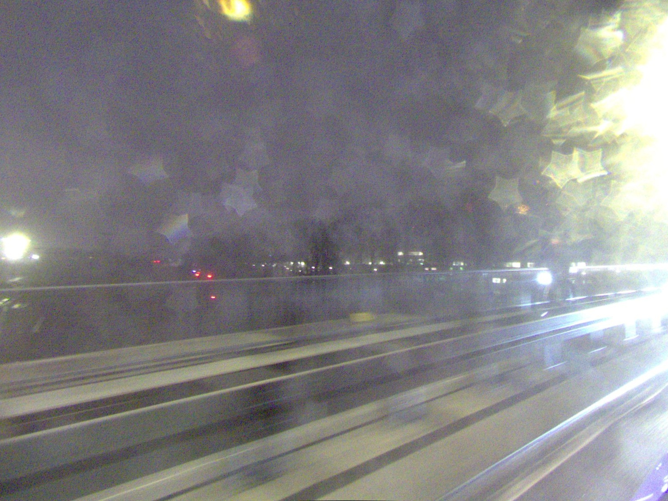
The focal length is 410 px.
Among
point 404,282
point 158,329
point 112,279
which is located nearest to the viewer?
point 112,279

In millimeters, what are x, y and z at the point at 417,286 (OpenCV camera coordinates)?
(1540, 635, 7578)

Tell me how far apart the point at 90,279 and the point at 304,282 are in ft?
9.04

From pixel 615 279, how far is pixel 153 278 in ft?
44.1

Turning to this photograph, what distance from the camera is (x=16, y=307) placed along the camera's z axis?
158 inches

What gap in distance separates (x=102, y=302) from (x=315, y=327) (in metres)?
58.0

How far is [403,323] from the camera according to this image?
64864 millimetres

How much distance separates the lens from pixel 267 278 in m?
5.69

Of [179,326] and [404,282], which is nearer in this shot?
[404,282]

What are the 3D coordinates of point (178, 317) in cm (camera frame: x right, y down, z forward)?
(-2653, 1113, 7211)

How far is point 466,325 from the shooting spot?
61.0m

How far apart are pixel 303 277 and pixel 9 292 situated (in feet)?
10.8

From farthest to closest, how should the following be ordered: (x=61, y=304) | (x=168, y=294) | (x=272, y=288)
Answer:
(x=272, y=288)
(x=168, y=294)
(x=61, y=304)

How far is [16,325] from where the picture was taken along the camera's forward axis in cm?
403

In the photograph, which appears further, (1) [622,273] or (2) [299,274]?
(1) [622,273]

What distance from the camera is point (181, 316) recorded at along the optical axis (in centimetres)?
7398

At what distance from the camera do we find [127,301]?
458 cm

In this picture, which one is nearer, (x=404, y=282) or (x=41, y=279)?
(x=41, y=279)

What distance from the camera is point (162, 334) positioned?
5644 centimetres

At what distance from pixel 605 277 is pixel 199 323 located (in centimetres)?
6263

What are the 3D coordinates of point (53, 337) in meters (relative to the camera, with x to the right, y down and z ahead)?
(-36.48, 10.95, 55.47)

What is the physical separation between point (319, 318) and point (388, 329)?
599 inches

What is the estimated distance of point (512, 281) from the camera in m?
9.46
